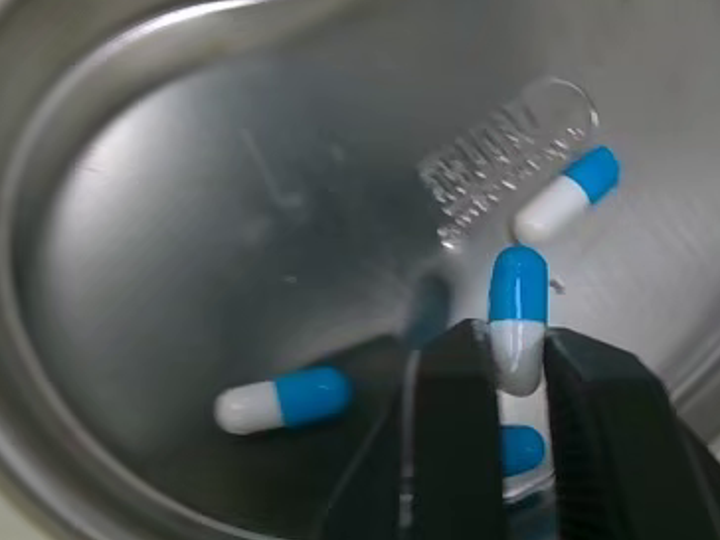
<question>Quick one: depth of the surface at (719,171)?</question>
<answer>5.5 inches.</answer>
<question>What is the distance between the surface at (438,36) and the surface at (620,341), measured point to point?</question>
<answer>2.4 inches.</answer>
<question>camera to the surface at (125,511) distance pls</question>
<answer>4.0 inches.</answer>
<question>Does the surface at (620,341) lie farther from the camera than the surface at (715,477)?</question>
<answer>Yes.</answer>
